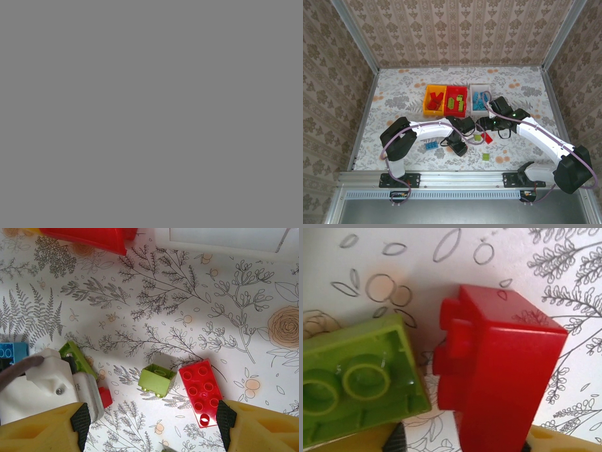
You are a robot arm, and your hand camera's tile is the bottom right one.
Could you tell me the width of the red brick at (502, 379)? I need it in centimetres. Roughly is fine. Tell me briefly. Just about 3cm.
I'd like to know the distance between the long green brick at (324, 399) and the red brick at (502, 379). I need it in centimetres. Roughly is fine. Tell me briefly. Around 6cm, point to point.
